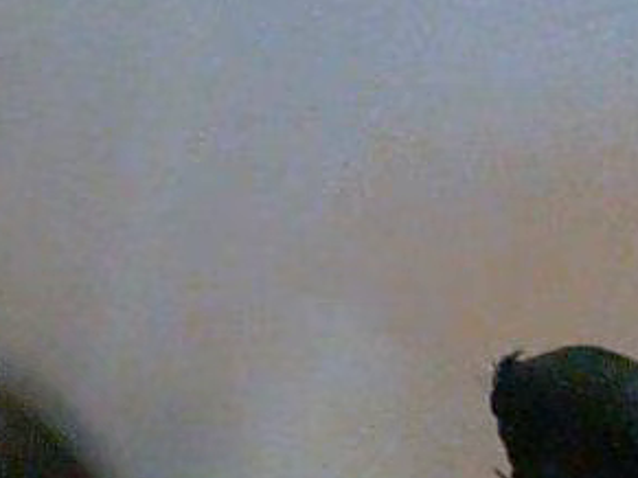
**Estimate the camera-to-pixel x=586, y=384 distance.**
It's about 9.1 cm away.

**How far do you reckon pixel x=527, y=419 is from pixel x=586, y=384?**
I'd say 1.0 cm.

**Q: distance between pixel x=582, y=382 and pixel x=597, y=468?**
Straight line: 0.9 cm.

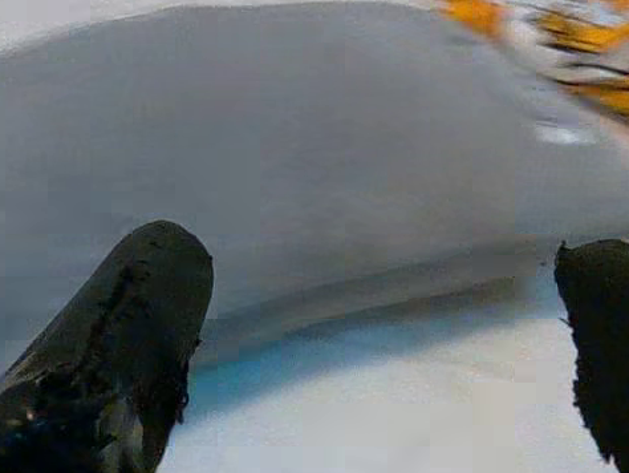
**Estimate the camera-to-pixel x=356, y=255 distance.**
It's about 21.6 cm away.

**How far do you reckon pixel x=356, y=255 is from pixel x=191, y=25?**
I'd say 16.0 cm.

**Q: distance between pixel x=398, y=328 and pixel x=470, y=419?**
Straight line: 6.1 cm.

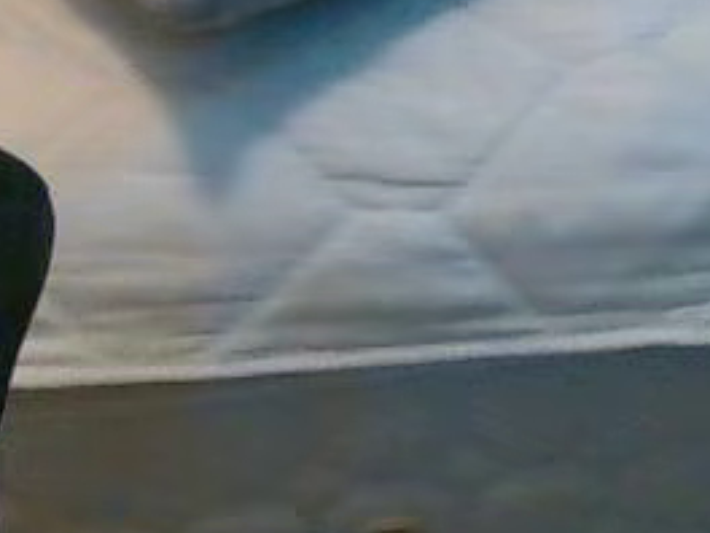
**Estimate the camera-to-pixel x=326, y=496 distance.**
It's about 47.9 cm away.

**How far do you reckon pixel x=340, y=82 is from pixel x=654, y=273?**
I'd say 14.0 cm.

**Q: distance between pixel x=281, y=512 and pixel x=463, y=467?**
Straight line: 8.1 cm.

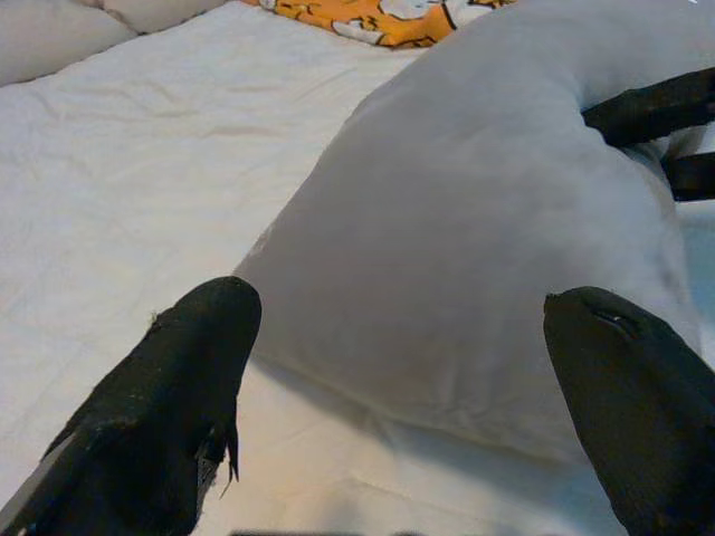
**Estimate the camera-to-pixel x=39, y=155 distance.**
It's about 57.7 cm away.

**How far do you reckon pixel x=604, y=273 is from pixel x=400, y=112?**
I'd say 11.1 cm.

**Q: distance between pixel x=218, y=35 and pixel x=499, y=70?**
Straight line: 73.8 cm.

